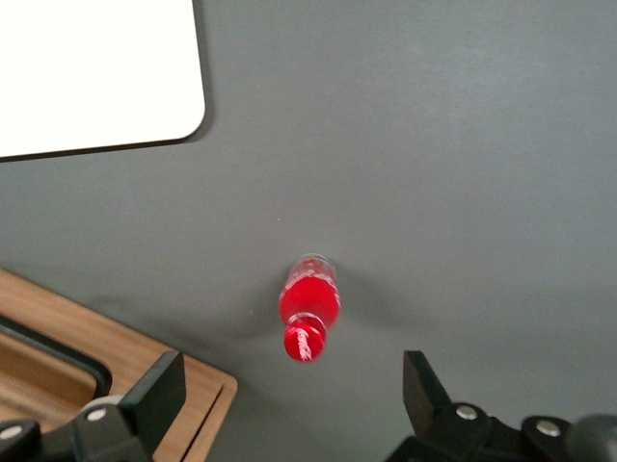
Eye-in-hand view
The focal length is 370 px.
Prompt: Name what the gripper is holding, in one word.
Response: Nothing

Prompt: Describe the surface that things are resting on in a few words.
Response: A plain grey surface

Prompt: I want to know how far pixel 180,45 is from the bottle located at 309,309. In cm, please.
Response: Approximately 31 cm

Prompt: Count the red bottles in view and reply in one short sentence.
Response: There is one red bottle.

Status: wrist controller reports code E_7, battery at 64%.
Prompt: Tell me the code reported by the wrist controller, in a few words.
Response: Code E_7

Prompt: Which one is less deep in the scene, the bottle located at 309,309 or pixel 180,45?
Response: The bottle located at 309,309

Prompt: What's the camera depth reading for pixel 434,36, in cm?
Response: Approximately 39 cm

Prompt: Give the 3D distance separating pixel 513,385 and pixel 434,36. In cm, please.
Response: Approximately 41 cm

